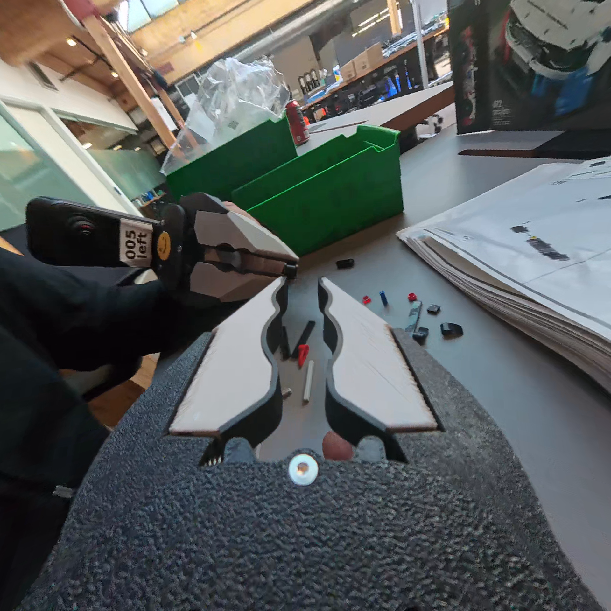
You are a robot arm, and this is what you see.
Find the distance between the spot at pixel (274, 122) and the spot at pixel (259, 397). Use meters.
0.588 meters or so.
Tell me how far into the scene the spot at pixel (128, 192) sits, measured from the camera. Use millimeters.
Approximately 4898 millimeters.
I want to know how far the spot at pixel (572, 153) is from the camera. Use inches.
About 12.2 inches.
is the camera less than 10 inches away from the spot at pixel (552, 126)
Nope.
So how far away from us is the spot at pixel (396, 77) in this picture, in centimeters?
The camera is 272.9 centimeters from the spot at pixel (396, 77).
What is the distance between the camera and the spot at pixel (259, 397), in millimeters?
70 millimeters from the camera.
